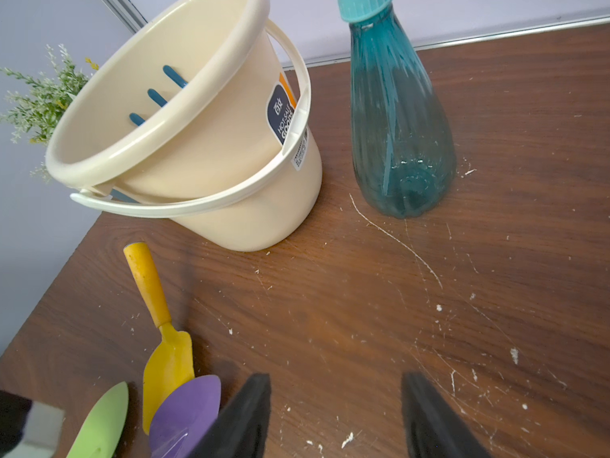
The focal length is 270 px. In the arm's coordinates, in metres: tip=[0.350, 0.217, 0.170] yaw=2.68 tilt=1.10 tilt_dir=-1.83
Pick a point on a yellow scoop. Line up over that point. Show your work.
Yellow scoop: pixel (170, 363)
Where the gripper would land: (394, 411)
Offset right in the image ≈ -0.243 m
Offset up in the image ≈ 0.043 m
Image right, in the arm's axes = (cos(yaw), sin(yaw)) = (cos(2.68), sin(2.68)) = (-0.895, 0.445)
Image up, in the arm's axes = (-sin(yaw), cos(yaw)) = (-0.445, -0.895)
Move = offset right × image right + offset up × image up = -0.243 × (-0.895, 0.445) + 0.043 × (-0.445, -0.895) = (0.198, -0.147) m
Target = tip + move = (0.350, 0.217) + (0.198, -0.147) = (0.548, 0.070) m
Length of the move = √(0.198² + (-0.147)²) = 0.247 m
Lined up to begin with (within 0.02 m)? 0.247 ≥ 0.02, so no
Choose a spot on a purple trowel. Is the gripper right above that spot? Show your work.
Purple trowel: pixel (186, 415)
Where the gripper would land: (394, 411)
Offset right in the image ≈ -0.199 m
Offset up in the image ≈ -0.003 m
Image right, in the arm's axes = (cos(yaw), sin(yaw)) = (cos(2.68), sin(2.68)) = (-0.895, 0.445)
Image up, in the arm's axes = (-sin(yaw), cos(yaw)) = (-0.445, -0.895)
Move = offset right × image right + offset up × image up = -0.199 × (-0.895, 0.445) + (-0.003) × (-0.445, -0.895) = (0.179, -0.086) m
Target = tip + move = (0.350, 0.217) + (0.179, -0.086) = (0.529, 0.131) m
Length of the move = √(0.179² + (-0.086)²) = 0.199 m
Lined up (within 0.02 m)? 0.199 ≥ 0.02, so no
